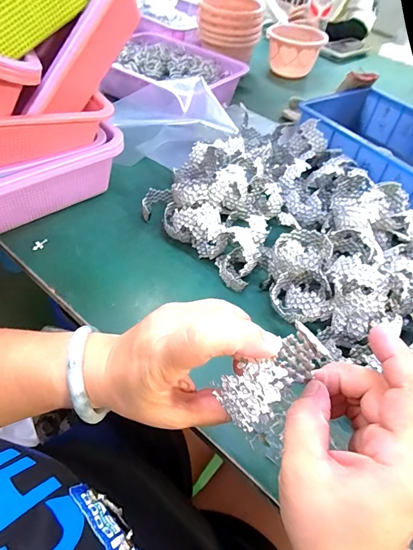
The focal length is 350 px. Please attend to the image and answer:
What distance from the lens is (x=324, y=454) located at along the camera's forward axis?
17.4 centimetres

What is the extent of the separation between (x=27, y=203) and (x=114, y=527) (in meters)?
0.376

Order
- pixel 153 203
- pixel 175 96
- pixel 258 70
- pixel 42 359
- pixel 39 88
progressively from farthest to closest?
pixel 258 70 → pixel 175 96 → pixel 153 203 → pixel 39 88 → pixel 42 359

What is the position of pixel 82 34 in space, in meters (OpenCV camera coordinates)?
(-0.136, -0.264, 0.387)

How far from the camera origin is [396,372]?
0.563 ft

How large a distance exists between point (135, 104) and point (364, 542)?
70.0 centimetres

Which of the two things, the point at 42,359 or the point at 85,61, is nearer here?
the point at 42,359

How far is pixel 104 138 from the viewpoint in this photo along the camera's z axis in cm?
47.6

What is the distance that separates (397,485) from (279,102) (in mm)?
887

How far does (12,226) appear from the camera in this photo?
1.488 ft

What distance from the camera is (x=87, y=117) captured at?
0.420 meters

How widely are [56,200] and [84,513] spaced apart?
0.394 metres

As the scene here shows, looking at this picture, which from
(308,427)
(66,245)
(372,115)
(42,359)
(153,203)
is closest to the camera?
(308,427)

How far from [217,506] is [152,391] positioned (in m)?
0.391

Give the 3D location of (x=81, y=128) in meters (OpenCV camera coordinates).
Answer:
(-0.153, -0.179, 0.428)

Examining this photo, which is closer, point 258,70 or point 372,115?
point 372,115

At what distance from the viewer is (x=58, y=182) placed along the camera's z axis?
17.35 inches

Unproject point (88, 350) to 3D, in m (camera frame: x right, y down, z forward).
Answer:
(-0.079, 0.051, 0.230)

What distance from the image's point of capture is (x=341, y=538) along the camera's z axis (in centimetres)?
15.4

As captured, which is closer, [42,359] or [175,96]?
[42,359]

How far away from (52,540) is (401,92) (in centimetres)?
119.6

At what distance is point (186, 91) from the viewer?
0.624 meters

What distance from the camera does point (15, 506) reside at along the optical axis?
0.165 meters
